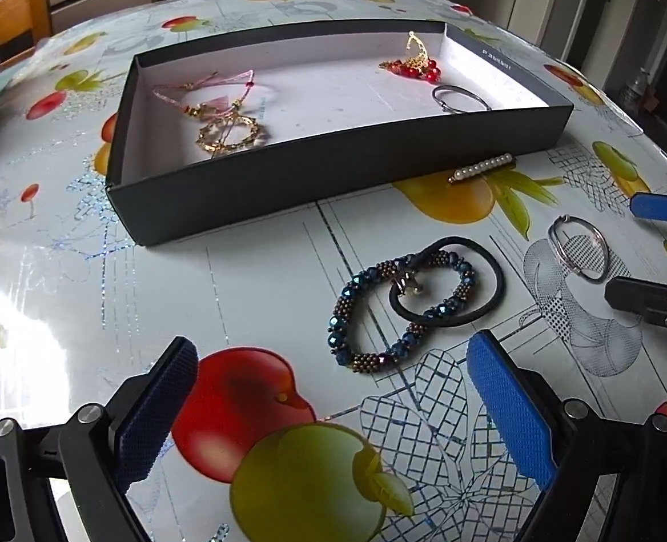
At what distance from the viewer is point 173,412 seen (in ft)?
0.303

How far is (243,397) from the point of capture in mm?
120

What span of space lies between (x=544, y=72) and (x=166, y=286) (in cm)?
46.0

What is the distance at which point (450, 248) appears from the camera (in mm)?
164

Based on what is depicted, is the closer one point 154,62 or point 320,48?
point 154,62

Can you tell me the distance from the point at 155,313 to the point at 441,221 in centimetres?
14.4

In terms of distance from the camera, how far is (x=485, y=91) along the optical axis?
0.264m

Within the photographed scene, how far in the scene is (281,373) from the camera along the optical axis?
0.416 feet

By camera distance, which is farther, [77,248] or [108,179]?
[77,248]

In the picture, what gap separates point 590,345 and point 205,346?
175mm

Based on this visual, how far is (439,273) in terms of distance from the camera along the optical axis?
0.510 ft

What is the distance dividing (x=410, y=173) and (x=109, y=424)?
179mm

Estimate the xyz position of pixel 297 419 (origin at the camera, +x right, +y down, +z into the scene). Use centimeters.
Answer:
(-1.3, 5.3, 11.7)

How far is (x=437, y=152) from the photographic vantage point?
7.08 inches

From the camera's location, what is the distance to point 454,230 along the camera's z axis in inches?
6.73

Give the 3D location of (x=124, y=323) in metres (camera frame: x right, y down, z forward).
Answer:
(-0.090, 0.024, 0.132)

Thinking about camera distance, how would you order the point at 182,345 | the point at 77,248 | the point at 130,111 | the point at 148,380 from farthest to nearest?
the point at 130,111, the point at 77,248, the point at 182,345, the point at 148,380

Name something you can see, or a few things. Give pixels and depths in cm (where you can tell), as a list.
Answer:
- pink cord necklace [197, 91]
- black hair tie [454, 282]
- blue beaded bracelet [391, 316]
- pearl hair clip [482, 168]: 19.2 cm
- shallow dark box [334, 173]: 16.5 cm
- thin silver bangle [459, 99]
